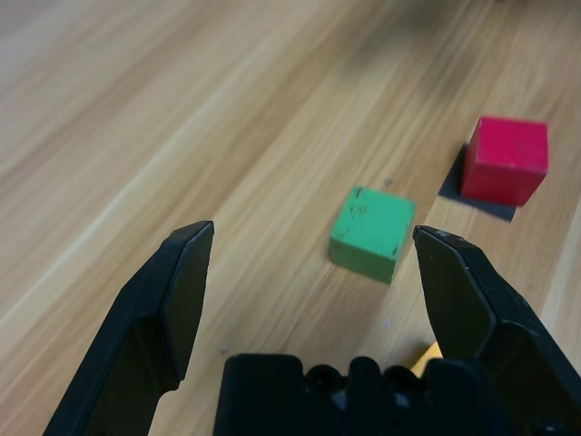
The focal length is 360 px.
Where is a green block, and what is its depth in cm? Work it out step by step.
Pixel: (369, 232)
Edges: (356, 272), (383, 192)
Size in the image = sqrt((383 - 356)**2 + (272 - 192)**2) = 84 px
Actual size ~ 5.1 cm
Distance from the camera = focal length * actual size / size in the image = 360 * 5.1 / 84 = 21.9 cm
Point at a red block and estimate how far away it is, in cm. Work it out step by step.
Pixel: (507, 153)
Edges: (502, 203), (511, 119)
Size in the image = sqrt((511 - 502)**2 + (203 - 119)**2) = 84 px
Actual size ~ 5.4 cm
Distance from the camera = focal length * actual size / size in the image = 360 * 5.4 / 84 = 23.1 cm
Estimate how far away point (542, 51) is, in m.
0.301
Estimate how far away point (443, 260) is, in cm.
10.2
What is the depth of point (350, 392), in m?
0.059
